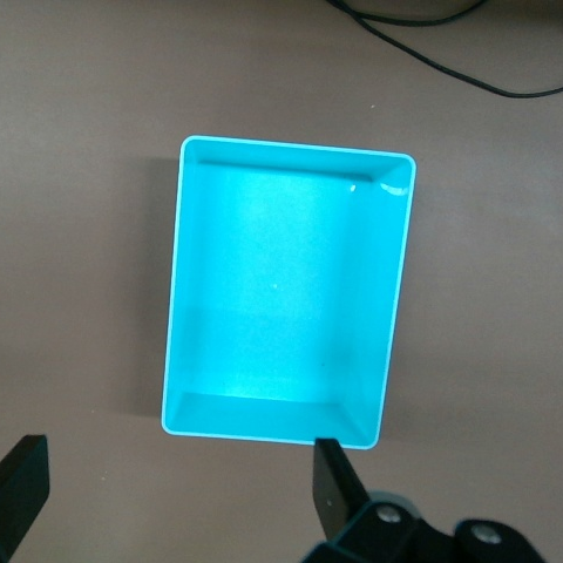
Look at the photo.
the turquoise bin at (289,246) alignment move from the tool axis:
right: 108 millimetres / up: 58 millimetres
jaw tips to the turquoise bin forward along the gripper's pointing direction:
415 millimetres
